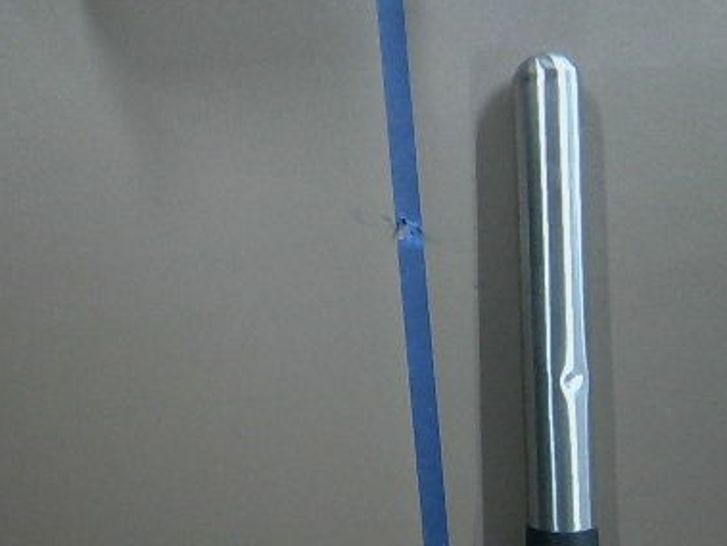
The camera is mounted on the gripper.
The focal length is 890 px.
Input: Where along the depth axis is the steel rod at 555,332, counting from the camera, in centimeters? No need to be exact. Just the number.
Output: 33
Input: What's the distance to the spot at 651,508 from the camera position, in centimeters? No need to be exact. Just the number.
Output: 35
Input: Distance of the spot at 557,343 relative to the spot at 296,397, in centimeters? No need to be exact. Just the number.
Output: 10
